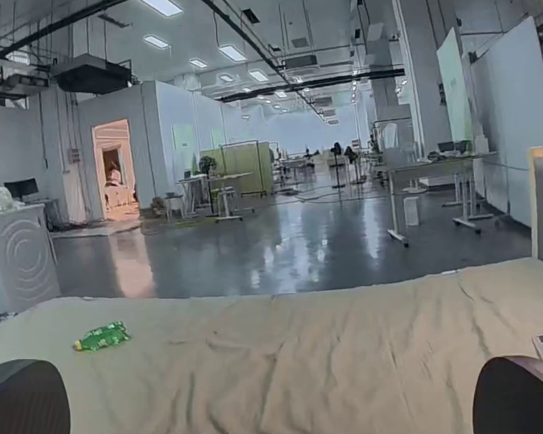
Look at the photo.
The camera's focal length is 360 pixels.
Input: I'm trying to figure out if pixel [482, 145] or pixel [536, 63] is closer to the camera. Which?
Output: pixel [536, 63]
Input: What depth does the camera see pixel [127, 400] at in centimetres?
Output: 69 cm
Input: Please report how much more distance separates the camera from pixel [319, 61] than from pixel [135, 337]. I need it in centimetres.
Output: 646 cm
